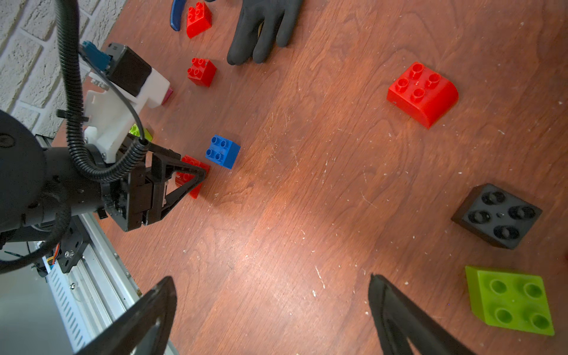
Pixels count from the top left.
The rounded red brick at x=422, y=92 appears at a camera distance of 17.3 cm.
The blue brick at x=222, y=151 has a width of 3.7 cm.
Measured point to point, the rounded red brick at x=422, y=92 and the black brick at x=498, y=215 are 10.3 cm apart.
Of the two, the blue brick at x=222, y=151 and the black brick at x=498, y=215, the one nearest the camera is the black brick.
